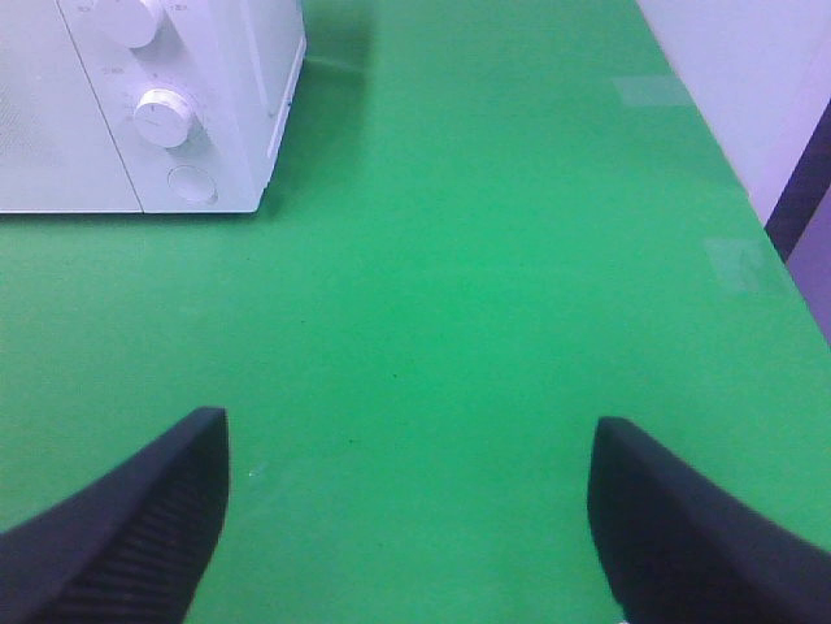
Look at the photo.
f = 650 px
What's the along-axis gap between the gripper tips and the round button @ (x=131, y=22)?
~0.324 meters

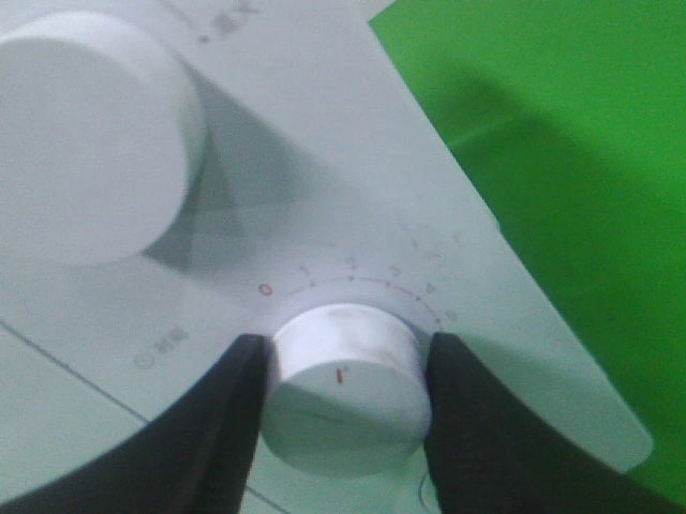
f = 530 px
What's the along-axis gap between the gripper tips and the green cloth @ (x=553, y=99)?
~0.284 meters

